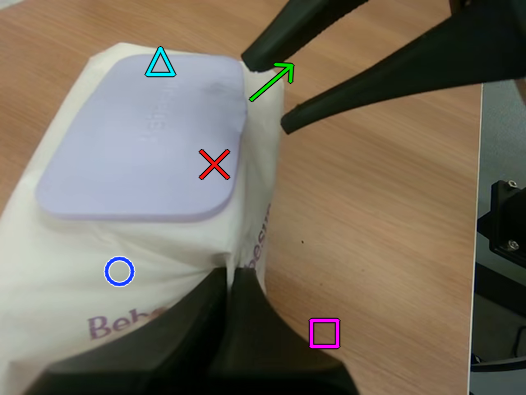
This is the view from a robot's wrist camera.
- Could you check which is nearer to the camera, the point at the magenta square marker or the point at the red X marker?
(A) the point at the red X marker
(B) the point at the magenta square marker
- A
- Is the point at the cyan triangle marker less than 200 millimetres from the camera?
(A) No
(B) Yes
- B
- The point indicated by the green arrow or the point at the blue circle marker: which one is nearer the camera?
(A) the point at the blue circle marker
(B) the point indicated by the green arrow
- A
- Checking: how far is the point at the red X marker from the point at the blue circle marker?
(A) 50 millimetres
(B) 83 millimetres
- A
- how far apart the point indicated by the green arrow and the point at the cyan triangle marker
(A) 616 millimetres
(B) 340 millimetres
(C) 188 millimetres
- C
